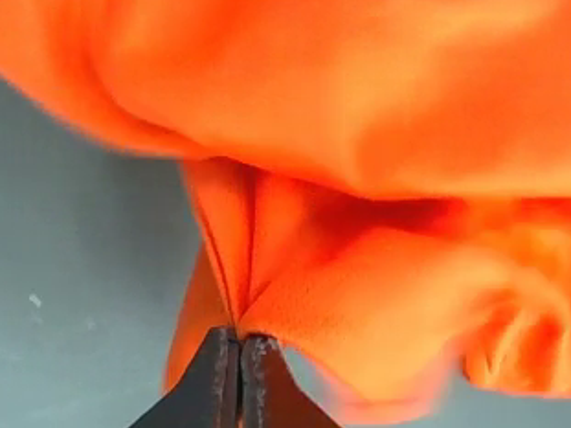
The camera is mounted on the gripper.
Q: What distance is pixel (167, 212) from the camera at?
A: 275mm
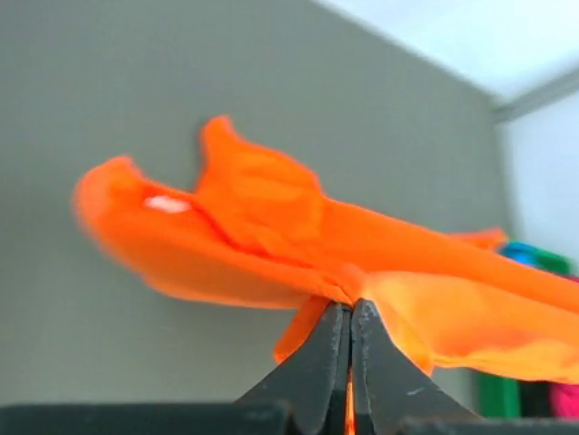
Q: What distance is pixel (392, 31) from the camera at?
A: 853mm
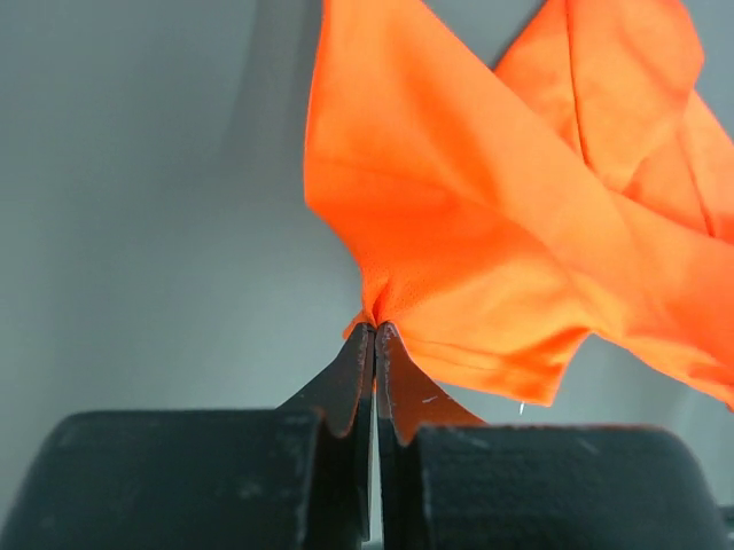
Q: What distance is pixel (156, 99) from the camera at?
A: 235mm
